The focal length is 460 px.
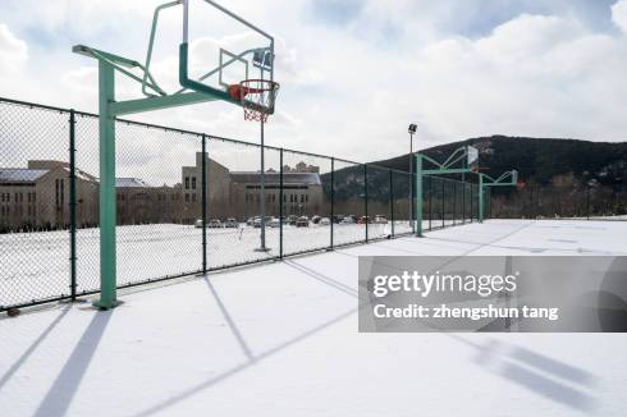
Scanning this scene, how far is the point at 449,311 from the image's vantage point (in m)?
6.30

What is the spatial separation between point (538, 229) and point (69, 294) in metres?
25.3

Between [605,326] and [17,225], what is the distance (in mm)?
23660

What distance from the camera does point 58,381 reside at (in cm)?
366

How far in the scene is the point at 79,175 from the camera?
19.5 meters

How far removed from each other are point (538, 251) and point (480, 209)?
77.4 ft

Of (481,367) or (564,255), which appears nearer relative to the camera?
(481,367)

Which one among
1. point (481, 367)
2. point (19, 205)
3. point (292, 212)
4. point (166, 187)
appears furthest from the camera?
point (292, 212)

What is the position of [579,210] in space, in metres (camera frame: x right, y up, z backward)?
(29.19, -0.21, -52.16)

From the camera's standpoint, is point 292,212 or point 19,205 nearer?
point 19,205

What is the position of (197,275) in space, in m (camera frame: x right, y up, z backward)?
(-2.30, -1.33, -8.92)

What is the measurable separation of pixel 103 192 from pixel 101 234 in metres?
0.61

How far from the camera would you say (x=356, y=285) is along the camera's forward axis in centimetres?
817

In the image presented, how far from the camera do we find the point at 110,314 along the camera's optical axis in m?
5.95

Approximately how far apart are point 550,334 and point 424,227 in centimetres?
2414

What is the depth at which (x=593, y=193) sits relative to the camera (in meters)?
73.5

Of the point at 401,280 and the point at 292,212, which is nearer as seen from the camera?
the point at 401,280

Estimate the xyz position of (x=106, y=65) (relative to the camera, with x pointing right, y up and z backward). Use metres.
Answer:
(-2.98, 2.06, -6.42)

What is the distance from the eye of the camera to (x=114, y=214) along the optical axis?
6.57 meters

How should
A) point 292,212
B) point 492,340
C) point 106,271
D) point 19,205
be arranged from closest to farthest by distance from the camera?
1. point 492,340
2. point 106,271
3. point 19,205
4. point 292,212

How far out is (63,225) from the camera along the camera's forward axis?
30.3 metres

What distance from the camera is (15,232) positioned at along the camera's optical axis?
21.9 metres

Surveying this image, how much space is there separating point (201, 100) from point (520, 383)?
16.5 ft
